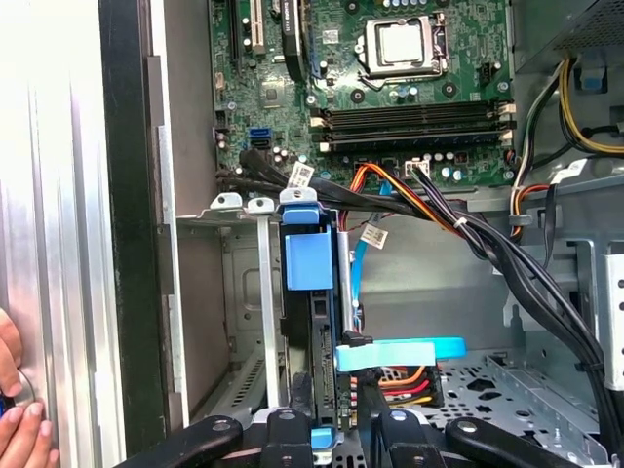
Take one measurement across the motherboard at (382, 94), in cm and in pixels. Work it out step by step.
True span ≈ 24.6 cm
Opposite edges: (214, 94), (511, 94)
Apparent span = 511 - 214 = 297 px
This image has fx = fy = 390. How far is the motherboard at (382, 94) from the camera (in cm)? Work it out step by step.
Depth = focal length · true span / apparent span = 390 · 24.6 / 297 = 32.3 cm
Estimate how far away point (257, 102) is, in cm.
32.3
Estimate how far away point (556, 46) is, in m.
0.279
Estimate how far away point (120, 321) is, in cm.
16.8
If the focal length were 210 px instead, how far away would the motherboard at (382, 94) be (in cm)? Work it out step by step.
Depth = focal length · true span / apparent span = 210 · 24.6 / 297 = 17.4 cm
